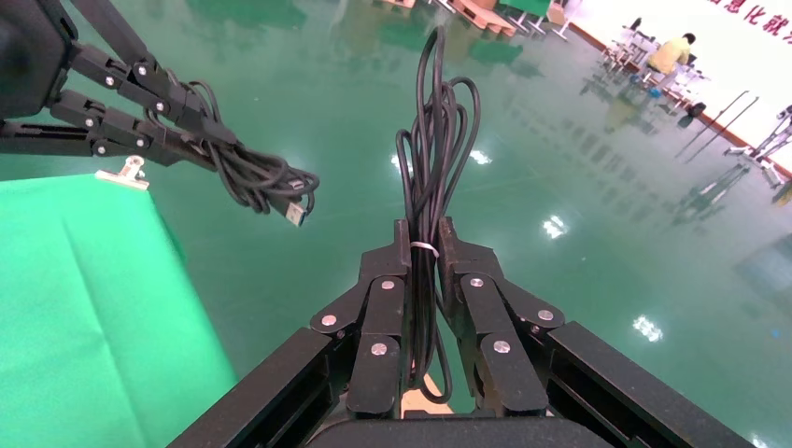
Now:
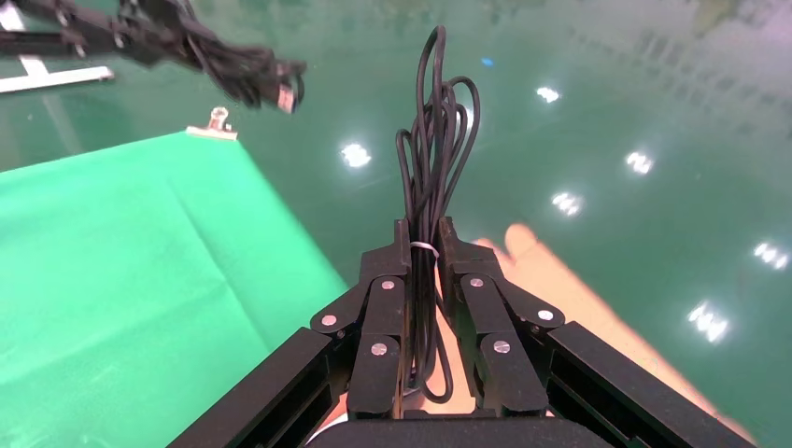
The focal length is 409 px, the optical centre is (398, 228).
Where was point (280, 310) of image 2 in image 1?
[152, 368]
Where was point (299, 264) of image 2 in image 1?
[180, 324]
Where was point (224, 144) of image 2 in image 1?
[132, 192]
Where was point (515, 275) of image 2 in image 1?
hidden
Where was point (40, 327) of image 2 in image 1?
out of view
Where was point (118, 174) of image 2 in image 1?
[8, 209]
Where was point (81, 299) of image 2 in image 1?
out of view
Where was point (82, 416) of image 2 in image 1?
out of view
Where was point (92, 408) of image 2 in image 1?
out of view
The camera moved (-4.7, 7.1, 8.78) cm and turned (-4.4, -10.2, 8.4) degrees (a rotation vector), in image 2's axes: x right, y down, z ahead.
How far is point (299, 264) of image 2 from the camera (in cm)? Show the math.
Match in image 1: (180, 324)
Lens distortion: small
With the camera's turn undone = (180, 324) rotated by (4.4, 10.2, -8.4) degrees = (281, 309)
Shift in y = 309 - 264 = 45 px
Pixels from centre = 309 - 228 = 81 px
Depth = (focal length * move down - pixels from centre * move ahead) / shift = (409 * 7.1 - 81 * 8.78) / 45 = (2903.9 - 711.18) / 45 = 2192.72 / 45 = 48.7 cm
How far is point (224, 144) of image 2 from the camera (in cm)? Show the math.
Match in image 1: (132, 192)
Lens distortion: small
With the camera's turn undone = (132, 192) rotated by (4.4, 10.2, -8.4) degrees = (220, 196)
Shift in y = 196 - 144 = 52 px
Pixels from centre = 196 - 228 = -32 px
Depth = (focal length * move down - pixels from centre * move ahead) / shift = (409 * 7.1 - (-32) * 8.78) / 52 = (2903.9 - (-280.96)) / 52 = 3184.86 / 52 = 61.2 cm
